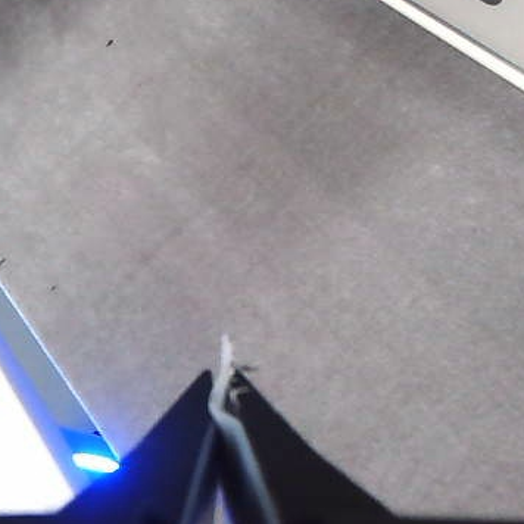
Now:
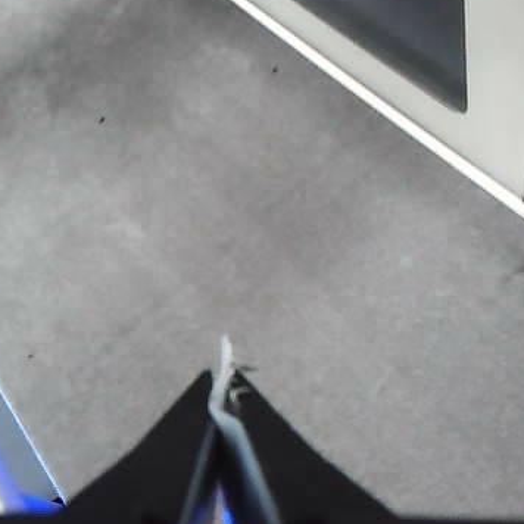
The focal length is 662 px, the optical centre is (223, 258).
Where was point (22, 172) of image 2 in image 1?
[33, 103]
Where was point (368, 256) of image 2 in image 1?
[395, 167]
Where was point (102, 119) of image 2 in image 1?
[110, 43]
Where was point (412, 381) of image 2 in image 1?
[444, 293]
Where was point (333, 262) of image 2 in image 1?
[358, 176]
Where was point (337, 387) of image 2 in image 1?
[366, 303]
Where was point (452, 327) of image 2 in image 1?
[485, 235]
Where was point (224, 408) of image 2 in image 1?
on the gripper
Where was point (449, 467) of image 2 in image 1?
[485, 376]
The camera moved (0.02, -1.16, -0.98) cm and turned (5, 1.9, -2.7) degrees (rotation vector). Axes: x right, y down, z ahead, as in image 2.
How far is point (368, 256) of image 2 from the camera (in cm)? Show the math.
In image 1: (395, 167)
Lens distortion: small
Without the rotation = (395, 167) rotated by (-5, -1.9, 2.7) degrees = (373, 233)
Disparity in y = 233 - 256 = -23 px
Pixels from centre = 233 - 258 = -25 px
Depth = (focal length × move down - pixels from centre × move ahead) / disparity = (662 × (-1.16) - (-25) × (-0.98)) / (-23) = (-767.92 - 24.5) / (-23) = -792.42 / (-23) = 34.5 cm
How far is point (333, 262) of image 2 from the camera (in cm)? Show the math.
In image 1: (358, 176)
Lens distortion: small
Without the rotation = (358, 176) rotated by (-5, -1.9, 2.7) degrees = (337, 240)
Disparity in y = 240 - 262 = -22 px
Pixels from centre = 240 - 258 = -18 px
Depth = (focal length × move down - pixels from centre × move ahead) / disparity = (662 × (-1.16) - (-18) × (-0.98)) / (-22) = (-767.92 - 17.64) / (-22) = -785.56 / (-22) = 35.7 cm
